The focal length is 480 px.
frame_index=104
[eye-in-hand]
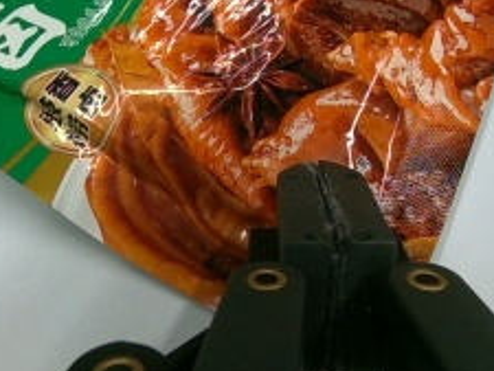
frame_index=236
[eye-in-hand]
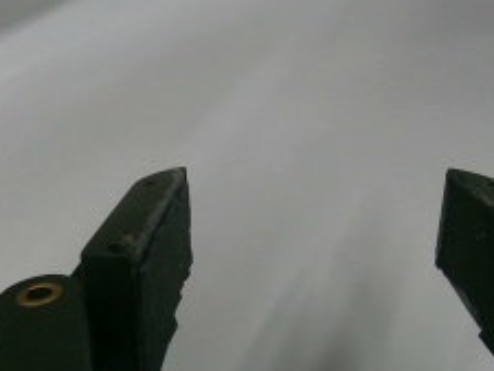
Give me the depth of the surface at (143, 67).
215 mm

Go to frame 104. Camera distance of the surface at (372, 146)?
118 mm

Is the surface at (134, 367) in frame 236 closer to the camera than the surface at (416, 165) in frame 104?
yes

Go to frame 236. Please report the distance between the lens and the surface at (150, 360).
76 mm

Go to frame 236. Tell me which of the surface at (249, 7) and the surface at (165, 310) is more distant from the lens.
the surface at (249, 7)

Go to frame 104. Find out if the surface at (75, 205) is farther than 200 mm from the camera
no

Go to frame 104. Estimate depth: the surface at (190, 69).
126 mm

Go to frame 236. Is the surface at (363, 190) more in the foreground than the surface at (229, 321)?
no

